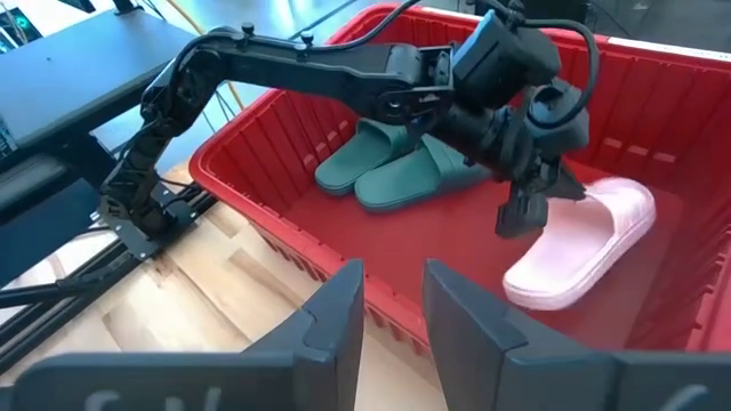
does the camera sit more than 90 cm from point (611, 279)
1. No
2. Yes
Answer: 1.
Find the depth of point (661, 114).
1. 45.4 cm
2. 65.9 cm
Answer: 1.
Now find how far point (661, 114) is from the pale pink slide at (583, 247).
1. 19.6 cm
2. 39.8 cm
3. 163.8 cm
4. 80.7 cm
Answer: 1.
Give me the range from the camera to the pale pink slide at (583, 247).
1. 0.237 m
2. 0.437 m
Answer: 2.
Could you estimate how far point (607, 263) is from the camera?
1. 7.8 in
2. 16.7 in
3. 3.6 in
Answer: 2.
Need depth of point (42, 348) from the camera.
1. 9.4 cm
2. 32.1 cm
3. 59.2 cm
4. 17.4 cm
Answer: 3.
